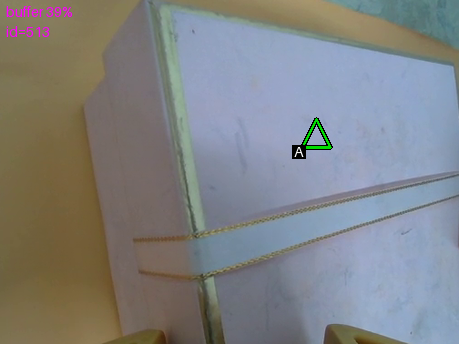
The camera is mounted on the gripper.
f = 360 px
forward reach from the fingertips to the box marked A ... 30 mm.
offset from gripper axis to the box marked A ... 21 mm right, 48 mm up.
